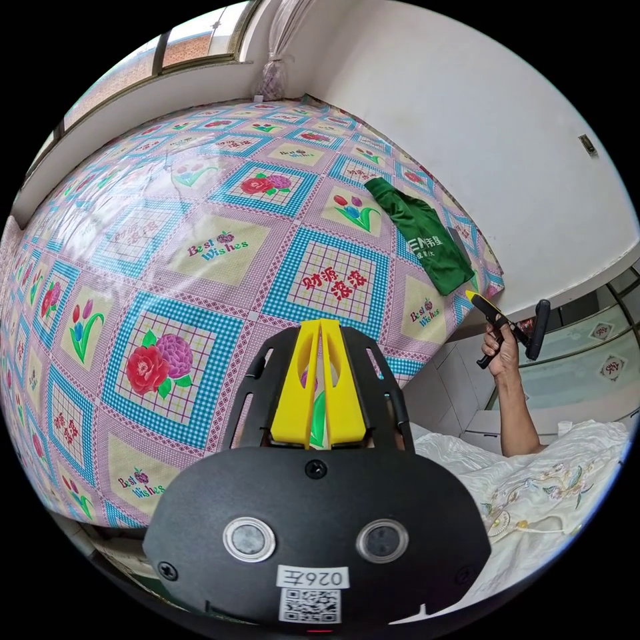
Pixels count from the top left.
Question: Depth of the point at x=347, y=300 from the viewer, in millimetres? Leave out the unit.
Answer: 408

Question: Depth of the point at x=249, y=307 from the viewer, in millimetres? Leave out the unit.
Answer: 342

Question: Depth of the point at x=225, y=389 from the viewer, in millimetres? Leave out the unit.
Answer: 289

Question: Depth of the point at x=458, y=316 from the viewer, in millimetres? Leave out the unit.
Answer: 537

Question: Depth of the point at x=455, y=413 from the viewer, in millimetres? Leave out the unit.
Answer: 1412

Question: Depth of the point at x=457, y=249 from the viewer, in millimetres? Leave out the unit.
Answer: 579

